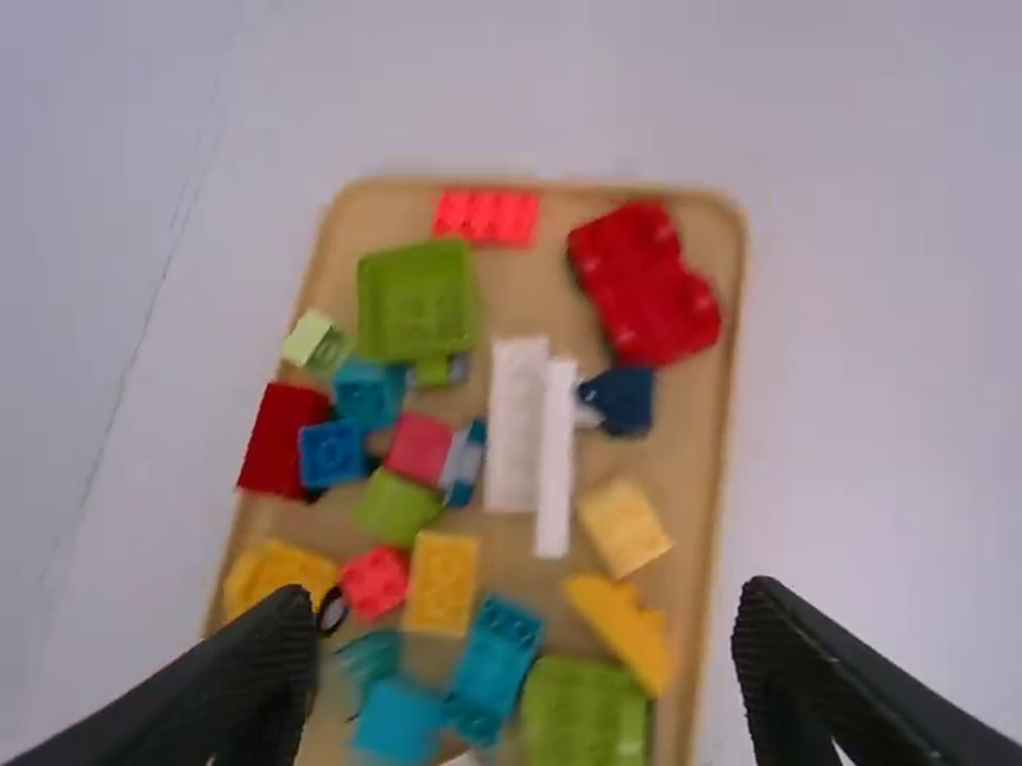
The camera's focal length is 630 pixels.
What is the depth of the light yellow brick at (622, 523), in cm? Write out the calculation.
Actual span: about 4.5 cm
Edges: (601, 487), (645, 563)
Span in pixels = sqrt((645 - 601)^2 + (563 - 487)^2) = 88 px
Distance = focal length * actual span / span in pixels = 630 * 4.5 / 88 = 32.2 cm
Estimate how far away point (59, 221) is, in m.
0.484
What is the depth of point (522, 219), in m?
0.389
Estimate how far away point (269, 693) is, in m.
0.079
